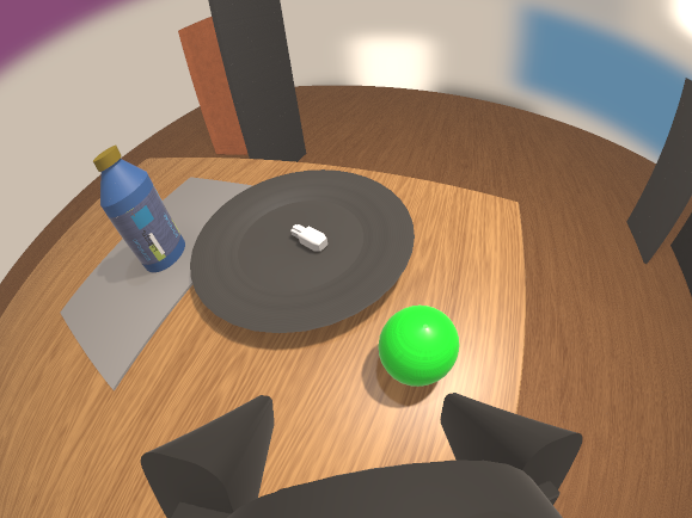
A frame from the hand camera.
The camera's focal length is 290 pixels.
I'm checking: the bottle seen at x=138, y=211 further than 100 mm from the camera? yes
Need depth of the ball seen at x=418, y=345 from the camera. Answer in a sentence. The image puts the ball seen at x=418, y=345 at a depth of 161 mm.
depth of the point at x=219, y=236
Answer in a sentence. The camera is separated from the point at x=219, y=236 by 303 mm.
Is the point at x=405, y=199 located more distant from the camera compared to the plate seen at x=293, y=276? yes
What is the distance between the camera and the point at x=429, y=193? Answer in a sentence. The camera's distance to the point at x=429, y=193 comes out to 351 mm.
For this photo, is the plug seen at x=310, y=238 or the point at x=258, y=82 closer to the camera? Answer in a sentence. Looking at the plug seen at x=310, y=238 and the point at x=258, y=82, what sits nearer the lens is the plug seen at x=310, y=238.
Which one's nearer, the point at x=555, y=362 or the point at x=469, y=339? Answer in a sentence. Looking at the point at x=555, y=362 and the point at x=469, y=339, the camera sits closer to the point at x=469, y=339.
